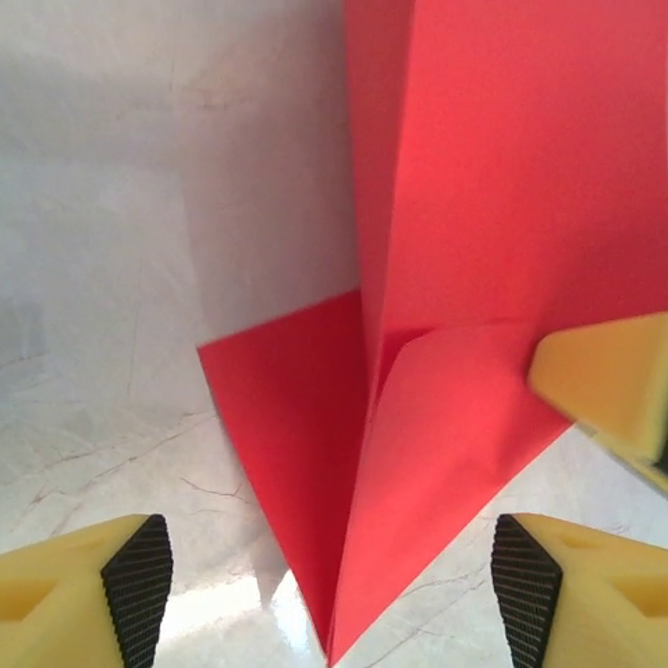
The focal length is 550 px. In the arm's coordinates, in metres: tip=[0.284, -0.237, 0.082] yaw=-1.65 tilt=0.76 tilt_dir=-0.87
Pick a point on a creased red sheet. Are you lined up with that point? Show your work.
Creased red sheet: at (508, 118)
Spot straight below the gripper: (192, 478)
Offset right in the picture ~ 0.070 m
Offset up in the picture ~ 0.098 m
Picture right, in the arm's axes = (cos(yaw), sin(yaw)) = (cos(-1.65), sin(-1.65)) = (-0.079, -0.997)
Picture up, in the arm's axes = (-sin(yaw), cos(yaw)) = (0.997, -0.079)
Move = offset right * picture right + offset up * picture up = 0.070 * (-0.079, -0.997) + 0.098 * (0.997, -0.079) = (0.092, -0.078) m
Goal = tip + move = (0.284, -0.237) + (0.092, -0.078) = (0.376, -0.315) m
Length of the move = sqrt(0.092**2 + (-0.078)**2) = 0.121 m
Lined up (within 0.02 m)? 0.121 >= 0.02, so no
